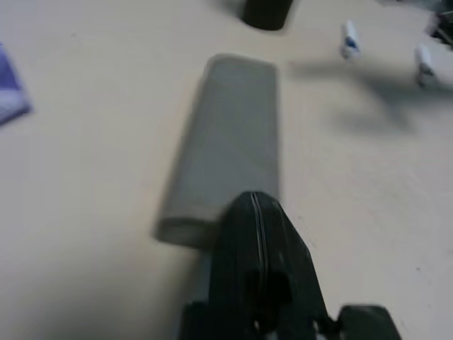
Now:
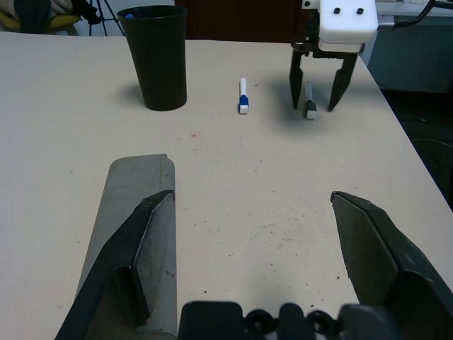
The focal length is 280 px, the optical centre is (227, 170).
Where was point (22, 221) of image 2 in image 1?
[106, 91]
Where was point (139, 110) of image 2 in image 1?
[231, 20]
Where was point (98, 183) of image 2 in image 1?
[188, 78]
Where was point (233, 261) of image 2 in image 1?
[336, 200]
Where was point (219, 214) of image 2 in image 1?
[320, 148]
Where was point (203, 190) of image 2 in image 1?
[302, 120]
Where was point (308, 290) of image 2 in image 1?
[419, 255]
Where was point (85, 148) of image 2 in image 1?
[173, 40]
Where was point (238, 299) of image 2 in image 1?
[340, 240]
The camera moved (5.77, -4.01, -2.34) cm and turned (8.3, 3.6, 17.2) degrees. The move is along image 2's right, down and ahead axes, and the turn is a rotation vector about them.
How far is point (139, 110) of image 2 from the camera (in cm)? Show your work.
Same point in image 1: (231, 20)
Lens distortion: small
Without the rotation = (231, 20) rotated by (-8.3, -3.6, -17.2) degrees = (178, 75)
Shift in x = 178 - 139 = 39 px
Pixels from centre = 178 - 227 = -49 px
Depth = (focal length * move right - pixels from centre * move ahead) / shift = (280 * 5.77 - (-49) * (-2.34)) / 39 = (1615.6 - 114.66) / 39 = 1500.94 / 39 = 38.5 cm
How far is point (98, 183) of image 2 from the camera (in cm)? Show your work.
Same point in image 1: (188, 78)
Lens distortion: small
Without the rotation = (188, 78) rotated by (-8.3, -3.6, -17.2) degrees = (153, 137)
Shift in x = 153 - 98 = 55 px
Pixels from centre = 153 - 227 = -74 px
Depth = (focal length * move right - pixels from centre * move ahead) / shift = (280 * 5.77 - (-74) * (-2.34)) / 55 = (1615.6 - 173.16) / 55 = 1442.44 / 55 = 26.2 cm
